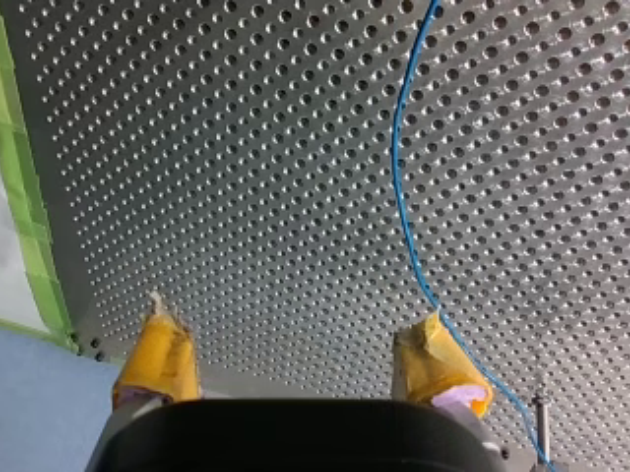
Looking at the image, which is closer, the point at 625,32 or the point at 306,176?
the point at 625,32

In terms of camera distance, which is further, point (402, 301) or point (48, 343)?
point (48, 343)

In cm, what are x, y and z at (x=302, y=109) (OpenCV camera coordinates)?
(-1.0, -9.8, 46.1)

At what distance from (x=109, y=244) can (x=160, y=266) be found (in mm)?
59

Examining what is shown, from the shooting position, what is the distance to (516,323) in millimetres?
564

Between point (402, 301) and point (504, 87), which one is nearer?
point (504, 87)

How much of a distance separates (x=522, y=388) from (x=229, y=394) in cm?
36.4

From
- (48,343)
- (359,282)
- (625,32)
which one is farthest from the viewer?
(48,343)

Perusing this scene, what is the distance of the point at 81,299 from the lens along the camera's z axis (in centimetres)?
70.8

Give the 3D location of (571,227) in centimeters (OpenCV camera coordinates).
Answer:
(20.1, -0.7, 47.8)

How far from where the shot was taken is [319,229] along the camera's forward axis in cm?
54.1

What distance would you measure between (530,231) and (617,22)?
0.563 ft

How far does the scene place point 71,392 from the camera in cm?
90.2

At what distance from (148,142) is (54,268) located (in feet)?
0.832

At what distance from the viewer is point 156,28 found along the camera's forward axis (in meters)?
0.444

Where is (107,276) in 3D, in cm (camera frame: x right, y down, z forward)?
(-23.6, 4.6, 66.4)

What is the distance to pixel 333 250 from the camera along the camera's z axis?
0.555 meters

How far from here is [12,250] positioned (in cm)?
67.6

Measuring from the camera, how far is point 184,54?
45.3 cm

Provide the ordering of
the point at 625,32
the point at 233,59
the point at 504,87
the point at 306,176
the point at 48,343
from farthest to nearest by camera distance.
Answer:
the point at 48,343 → the point at 306,176 → the point at 233,59 → the point at 504,87 → the point at 625,32

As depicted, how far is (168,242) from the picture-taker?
0.601 metres

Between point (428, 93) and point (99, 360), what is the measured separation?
594 millimetres

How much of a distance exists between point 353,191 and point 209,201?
0.138 meters
